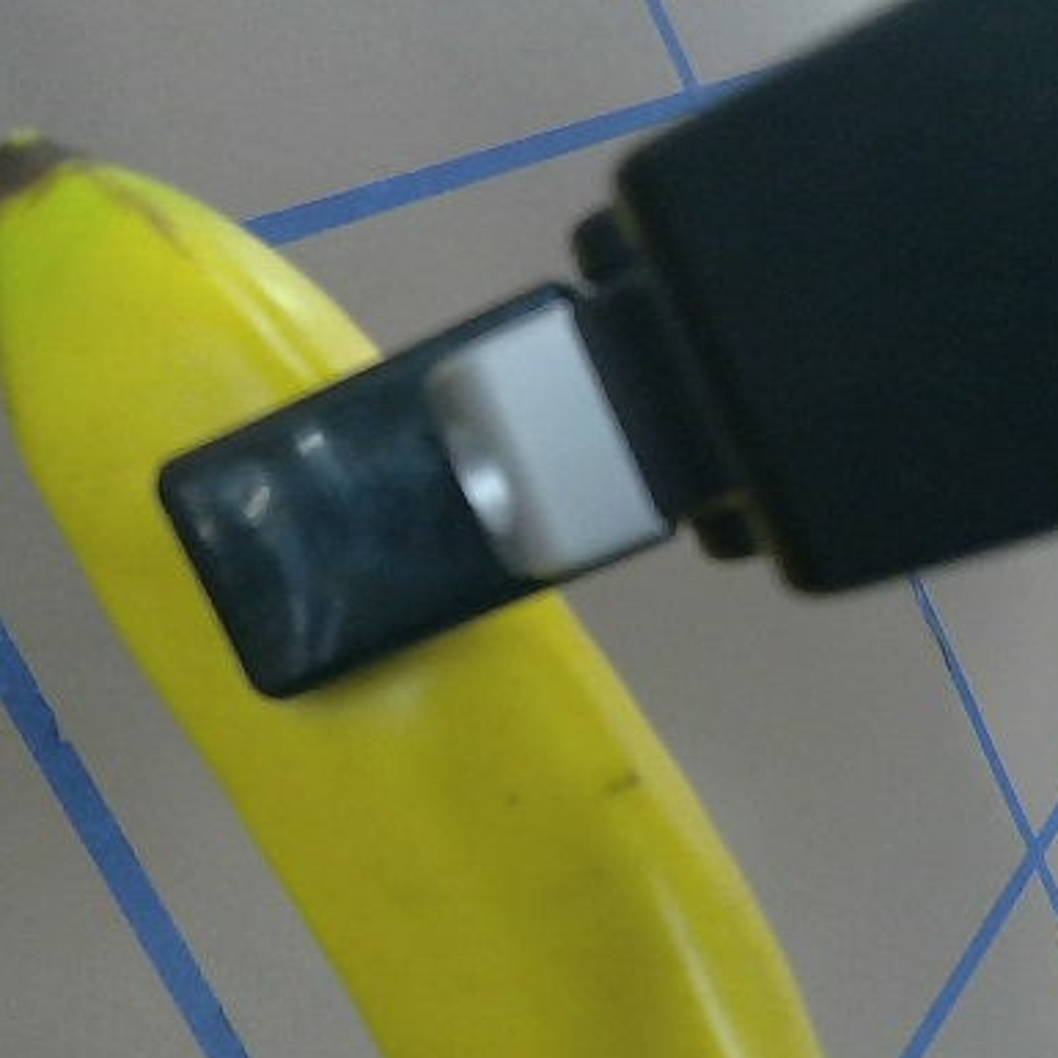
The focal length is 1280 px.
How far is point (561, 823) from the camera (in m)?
0.12
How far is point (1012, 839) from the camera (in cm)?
62.6
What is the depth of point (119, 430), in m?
0.12
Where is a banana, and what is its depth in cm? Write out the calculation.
Position in the image: (529, 908)
Opposite edges: (236, 804), (568, 614)
Size in pixels = sqrt((568 - 236)^2 + (804 - 614)^2) = 383 px
Real size: about 3.8 cm
Distance = focal length * real size / size in pixels = 1280 * 3.8 / 383 = 12.7 cm
